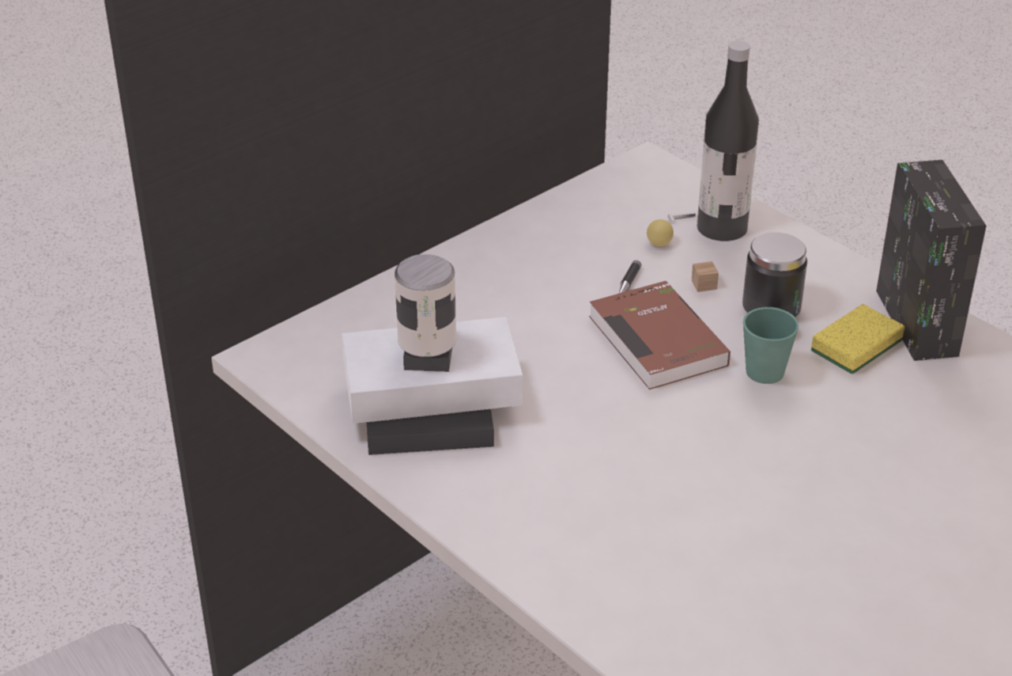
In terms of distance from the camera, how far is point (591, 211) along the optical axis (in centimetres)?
252.2

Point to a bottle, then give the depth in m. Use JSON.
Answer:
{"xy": [729, 153], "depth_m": 2.368}

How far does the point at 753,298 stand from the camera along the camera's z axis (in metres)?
2.285

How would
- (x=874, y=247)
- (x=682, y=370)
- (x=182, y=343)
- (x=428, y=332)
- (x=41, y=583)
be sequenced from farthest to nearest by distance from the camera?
(x=874, y=247) → (x=41, y=583) → (x=182, y=343) → (x=682, y=370) → (x=428, y=332)

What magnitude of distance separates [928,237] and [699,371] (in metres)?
0.342

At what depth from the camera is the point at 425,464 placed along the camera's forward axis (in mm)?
2070

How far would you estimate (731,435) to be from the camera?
6.932 feet

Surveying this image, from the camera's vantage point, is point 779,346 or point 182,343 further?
point 182,343

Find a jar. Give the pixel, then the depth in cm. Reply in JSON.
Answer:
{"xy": [775, 273], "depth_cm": 224.6}

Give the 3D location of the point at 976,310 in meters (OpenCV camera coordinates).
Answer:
(1.008, -0.058, 3.568)

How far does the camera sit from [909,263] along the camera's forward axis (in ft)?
7.270

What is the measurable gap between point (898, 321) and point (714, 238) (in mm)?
318

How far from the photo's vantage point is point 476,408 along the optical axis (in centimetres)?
210.4

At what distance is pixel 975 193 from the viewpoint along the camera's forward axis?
12.909 feet

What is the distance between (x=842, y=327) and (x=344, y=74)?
2.515 ft

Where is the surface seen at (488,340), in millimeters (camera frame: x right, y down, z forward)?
(-23, 4, 2139)

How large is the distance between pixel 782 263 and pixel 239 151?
74.5 cm

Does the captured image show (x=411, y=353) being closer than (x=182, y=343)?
Yes

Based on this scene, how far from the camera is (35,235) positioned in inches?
149.47
